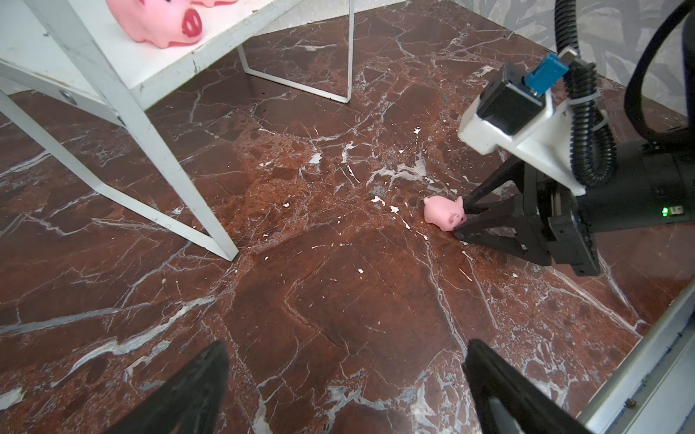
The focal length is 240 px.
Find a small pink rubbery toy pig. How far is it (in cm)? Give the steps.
Location: (445, 213)
Edges: (424, 213), (464, 213)
Span in pixels = 464 - 424 = 40 px
Actual span: about 4.1 cm
Depth = focal length * actual span / span in pixels = 240 * 4.1 / 40 = 24.6 cm
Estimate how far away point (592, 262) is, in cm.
17.4
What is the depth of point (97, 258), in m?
0.25
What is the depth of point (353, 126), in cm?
36.6
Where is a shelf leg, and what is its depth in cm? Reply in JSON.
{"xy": [249, 71], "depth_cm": 43.4}
